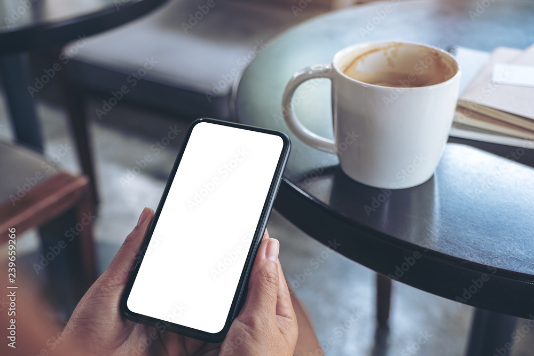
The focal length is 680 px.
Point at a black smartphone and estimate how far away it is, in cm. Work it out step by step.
Pixel: (207, 230)
Edges: (167, 330), (249, 126)
Apparent size = sqrt((249 - 167)**2 + (330 - 126)**2) = 220 px
Actual size ~ 13.9 cm
Depth = focal length * actual size / apparent size = 680 * 13.9 / 220 = 43.0 cm
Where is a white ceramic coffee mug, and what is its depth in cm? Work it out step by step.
Pixel: (384, 110)
Edges: (290, 128), (456, 96)
Apparent size = sqrt((456 - 290)**2 + (128 - 96)**2) = 169 px
Actual size ~ 10.6 cm
Depth = focal length * actual size / apparent size = 680 * 10.6 / 169 = 42.7 cm
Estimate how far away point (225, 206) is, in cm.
43.2
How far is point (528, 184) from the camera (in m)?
0.440
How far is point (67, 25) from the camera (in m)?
0.634
